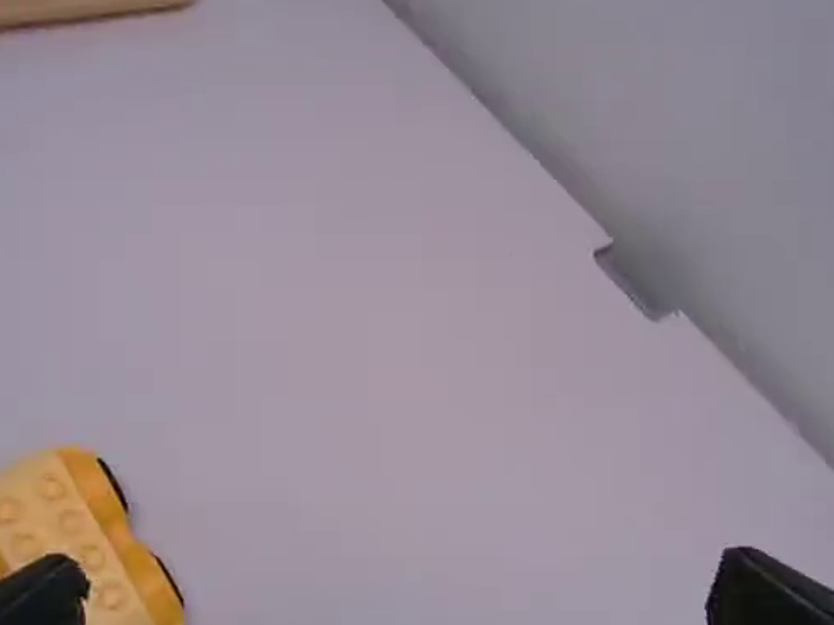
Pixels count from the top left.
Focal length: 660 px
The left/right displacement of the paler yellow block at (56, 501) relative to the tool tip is 13.0 centimetres left.
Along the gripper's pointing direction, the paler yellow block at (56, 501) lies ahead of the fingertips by 12.6 centimetres.
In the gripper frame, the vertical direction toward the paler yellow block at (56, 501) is down.
